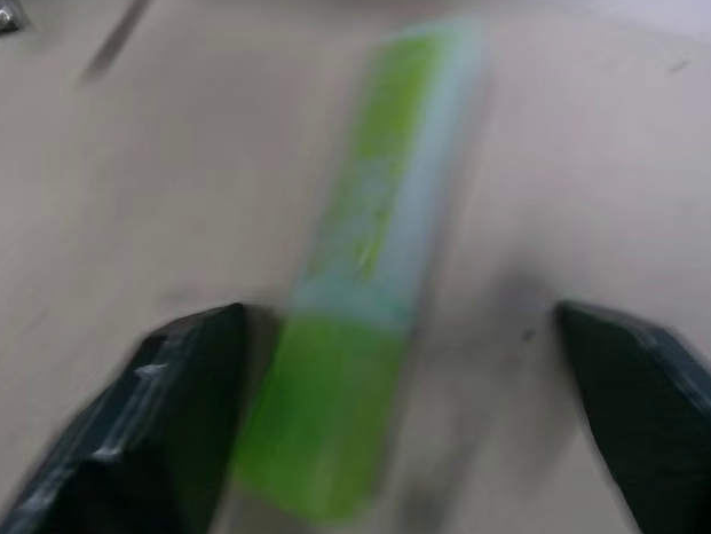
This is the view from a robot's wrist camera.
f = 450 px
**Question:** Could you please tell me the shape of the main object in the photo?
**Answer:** It is a long, narrow, roughly rectangular bar shape.

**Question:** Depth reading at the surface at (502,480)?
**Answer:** Looks like 8.8 cm.

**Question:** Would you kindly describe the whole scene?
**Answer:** A blurry green and pale bluish-white item lies at a slant on a light greyish surface. Two dark gripper fingers reach in from the lower left and lower right, and part of another small thing shows in the top left corner.

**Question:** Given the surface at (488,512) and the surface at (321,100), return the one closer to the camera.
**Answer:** The surface at (488,512) is nearer the lens.

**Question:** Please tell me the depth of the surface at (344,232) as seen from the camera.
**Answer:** Maybe 9.7 cm.

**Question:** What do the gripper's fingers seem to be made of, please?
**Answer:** They seem to be covered in a dark, slightly shiny material such as plastic or rubber.

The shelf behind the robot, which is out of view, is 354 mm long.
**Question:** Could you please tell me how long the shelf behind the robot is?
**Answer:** 354 mm

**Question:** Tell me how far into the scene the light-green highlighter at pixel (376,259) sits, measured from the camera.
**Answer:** Roughly 9.3 cm from the viewpoint.

